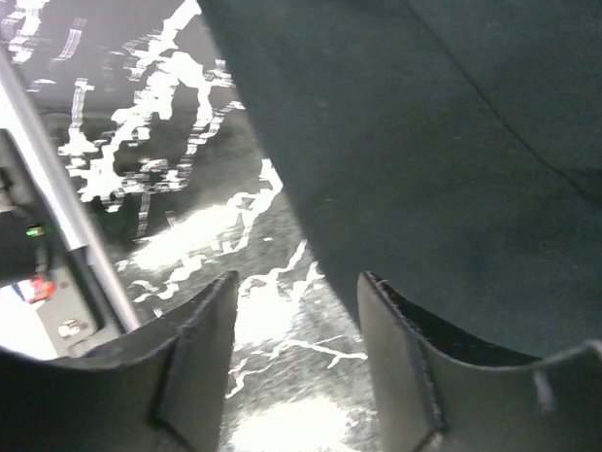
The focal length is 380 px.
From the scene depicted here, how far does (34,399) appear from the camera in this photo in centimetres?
4.0

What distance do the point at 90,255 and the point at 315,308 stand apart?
0.216 m

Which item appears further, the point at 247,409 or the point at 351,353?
the point at 247,409

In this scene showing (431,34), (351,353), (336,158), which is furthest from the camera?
(351,353)

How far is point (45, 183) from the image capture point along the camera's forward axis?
0.325 m

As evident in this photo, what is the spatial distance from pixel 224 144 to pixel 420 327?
168 mm

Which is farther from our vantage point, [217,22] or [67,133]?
[67,133]

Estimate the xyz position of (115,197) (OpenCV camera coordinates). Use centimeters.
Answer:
(-13.9, -2.1, 28.4)

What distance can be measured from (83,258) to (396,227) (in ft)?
0.910

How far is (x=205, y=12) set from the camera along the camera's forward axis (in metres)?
0.208

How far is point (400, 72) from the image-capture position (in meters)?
0.165

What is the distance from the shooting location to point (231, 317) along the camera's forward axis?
12.9 centimetres

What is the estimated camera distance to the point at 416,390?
0.074m

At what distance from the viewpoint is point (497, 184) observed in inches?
6.07

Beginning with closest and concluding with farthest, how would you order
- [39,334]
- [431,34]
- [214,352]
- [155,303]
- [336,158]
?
[214,352]
[431,34]
[336,158]
[155,303]
[39,334]

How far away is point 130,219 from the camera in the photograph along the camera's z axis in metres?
0.281

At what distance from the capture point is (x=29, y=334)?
404mm

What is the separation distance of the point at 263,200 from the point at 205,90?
72 millimetres

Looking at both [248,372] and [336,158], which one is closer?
[336,158]

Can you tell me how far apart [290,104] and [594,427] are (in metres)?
0.182

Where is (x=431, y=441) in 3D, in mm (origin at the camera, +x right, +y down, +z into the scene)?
(24, 40, 69)

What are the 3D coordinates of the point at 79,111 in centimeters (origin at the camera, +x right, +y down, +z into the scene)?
(-16.5, -8.5, 28.2)

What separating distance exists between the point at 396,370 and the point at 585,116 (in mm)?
118
